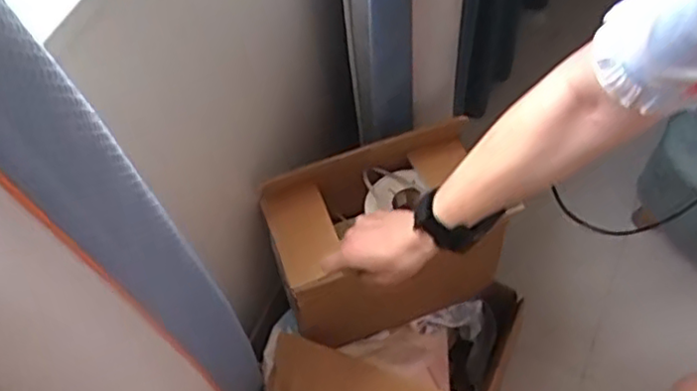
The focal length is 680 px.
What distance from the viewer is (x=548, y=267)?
1.22 metres

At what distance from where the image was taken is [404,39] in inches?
29.16

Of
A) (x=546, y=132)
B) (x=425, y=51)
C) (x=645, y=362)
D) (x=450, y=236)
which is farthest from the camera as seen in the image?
(x=645, y=362)

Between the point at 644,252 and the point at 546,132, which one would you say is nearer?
the point at 546,132

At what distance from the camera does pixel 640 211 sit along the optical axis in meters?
1.24

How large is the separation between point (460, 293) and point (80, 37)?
2.066 ft

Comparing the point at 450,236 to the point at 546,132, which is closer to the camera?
the point at 546,132

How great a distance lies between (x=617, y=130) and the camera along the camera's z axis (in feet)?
1.67

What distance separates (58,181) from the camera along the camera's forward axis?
0.901 ft

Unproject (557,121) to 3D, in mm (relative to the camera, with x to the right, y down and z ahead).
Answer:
(160, -57, 520)

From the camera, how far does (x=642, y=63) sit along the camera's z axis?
417 mm

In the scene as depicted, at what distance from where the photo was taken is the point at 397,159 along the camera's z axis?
2.852 feet

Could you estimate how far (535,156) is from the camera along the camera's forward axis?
0.55m

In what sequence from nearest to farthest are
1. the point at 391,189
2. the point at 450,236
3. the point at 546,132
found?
the point at 546,132, the point at 450,236, the point at 391,189

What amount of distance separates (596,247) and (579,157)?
30.10 inches

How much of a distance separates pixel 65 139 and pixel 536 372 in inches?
41.26

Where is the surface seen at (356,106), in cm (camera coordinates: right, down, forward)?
(1.1, -12.1, 92.4)

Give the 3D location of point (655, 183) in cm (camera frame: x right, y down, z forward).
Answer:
(47.1, -1.9, 104.1)

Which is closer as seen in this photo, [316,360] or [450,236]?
[450,236]

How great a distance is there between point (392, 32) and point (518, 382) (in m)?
0.70

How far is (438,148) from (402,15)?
21.8cm

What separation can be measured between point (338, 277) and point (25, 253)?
1.556ft

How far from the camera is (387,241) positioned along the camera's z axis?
669 millimetres
